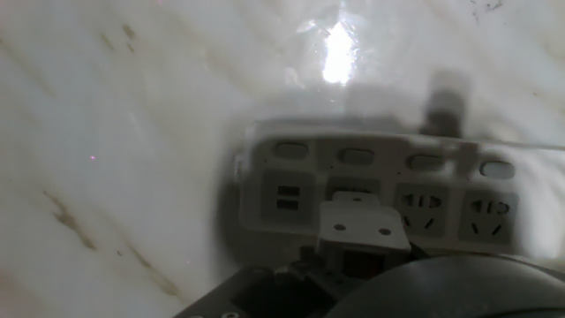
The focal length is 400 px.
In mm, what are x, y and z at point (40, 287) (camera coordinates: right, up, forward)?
(-189, -97, 305)

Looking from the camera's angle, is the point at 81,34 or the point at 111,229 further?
the point at 111,229

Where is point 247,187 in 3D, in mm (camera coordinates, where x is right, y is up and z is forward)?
(-26, -17, 250)

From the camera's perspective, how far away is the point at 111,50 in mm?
273

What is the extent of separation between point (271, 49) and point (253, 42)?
1.3 cm

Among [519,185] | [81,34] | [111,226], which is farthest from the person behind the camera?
[111,226]

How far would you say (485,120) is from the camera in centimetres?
26.9

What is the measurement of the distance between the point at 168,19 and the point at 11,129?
138 millimetres

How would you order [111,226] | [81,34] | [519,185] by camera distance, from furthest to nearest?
[111,226], [81,34], [519,185]

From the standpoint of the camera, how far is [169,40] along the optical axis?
0.887 ft

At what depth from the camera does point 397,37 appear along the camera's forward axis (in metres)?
0.26

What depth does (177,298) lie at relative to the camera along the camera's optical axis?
30.1 cm

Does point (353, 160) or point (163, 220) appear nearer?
point (353, 160)

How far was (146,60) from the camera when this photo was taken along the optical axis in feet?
0.90

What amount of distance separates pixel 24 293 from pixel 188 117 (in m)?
0.19

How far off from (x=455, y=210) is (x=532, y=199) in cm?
4.6

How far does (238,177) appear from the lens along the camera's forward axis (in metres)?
0.28

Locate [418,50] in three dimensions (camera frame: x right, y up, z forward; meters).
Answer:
(0.085, 0.072, 0.263)

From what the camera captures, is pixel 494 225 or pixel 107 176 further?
pixel 107 176

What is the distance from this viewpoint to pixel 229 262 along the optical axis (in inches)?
11.59

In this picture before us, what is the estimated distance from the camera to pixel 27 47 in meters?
0.28

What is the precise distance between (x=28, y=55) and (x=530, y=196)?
0.34 m

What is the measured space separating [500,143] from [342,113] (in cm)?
9.8
